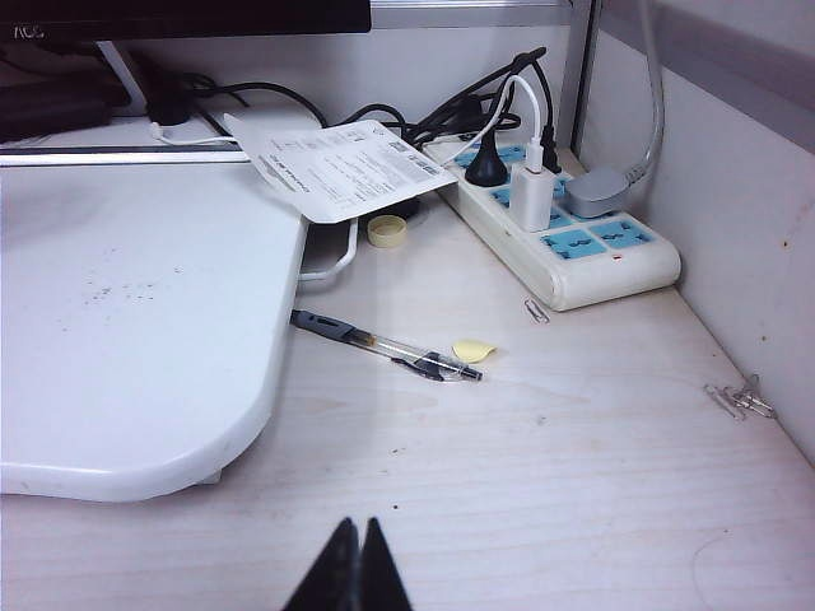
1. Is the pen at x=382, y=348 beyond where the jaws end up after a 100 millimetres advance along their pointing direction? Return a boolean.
True
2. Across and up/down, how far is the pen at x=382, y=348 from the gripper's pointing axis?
16 millimetres to the left and 132 millimetres down
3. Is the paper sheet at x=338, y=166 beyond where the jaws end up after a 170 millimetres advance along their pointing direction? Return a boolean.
True
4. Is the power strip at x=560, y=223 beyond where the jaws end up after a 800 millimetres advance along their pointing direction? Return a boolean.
False
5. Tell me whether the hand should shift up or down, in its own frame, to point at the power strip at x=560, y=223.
Down
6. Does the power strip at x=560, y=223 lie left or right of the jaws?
right
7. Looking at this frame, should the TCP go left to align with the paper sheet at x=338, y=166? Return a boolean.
True
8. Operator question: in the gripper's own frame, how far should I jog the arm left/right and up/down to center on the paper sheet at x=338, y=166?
57 millimetres to the left and 59 millimetres down
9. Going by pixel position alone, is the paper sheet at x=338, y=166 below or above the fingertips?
Above
